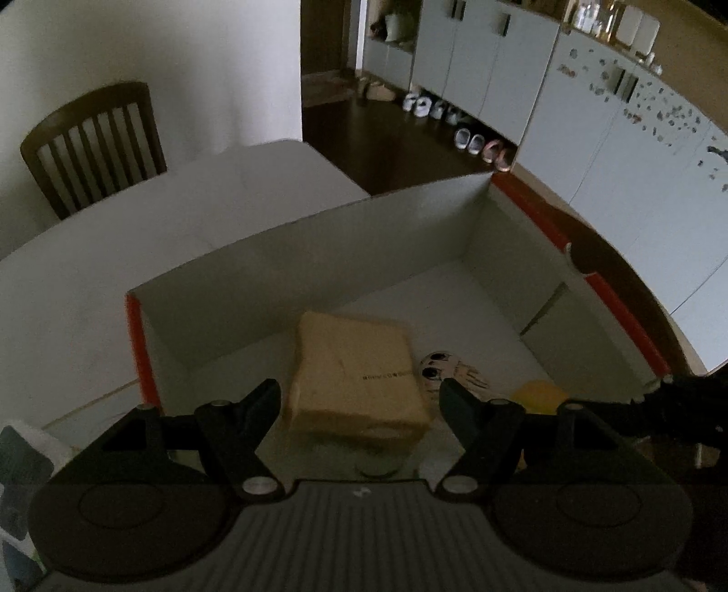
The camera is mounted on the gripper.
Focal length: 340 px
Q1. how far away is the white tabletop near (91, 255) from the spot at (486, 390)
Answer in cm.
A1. Approx. 42.4 cm.

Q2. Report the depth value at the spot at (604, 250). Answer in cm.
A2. Approx. 32.9 cm.

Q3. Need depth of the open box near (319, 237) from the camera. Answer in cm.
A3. Approx. 21.5 cm.

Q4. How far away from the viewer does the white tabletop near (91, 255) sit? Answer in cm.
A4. Approx. 29.9 cm.

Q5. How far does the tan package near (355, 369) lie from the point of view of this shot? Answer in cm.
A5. Approx. 19.2 cm.

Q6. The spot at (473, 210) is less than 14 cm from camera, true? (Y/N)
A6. N.

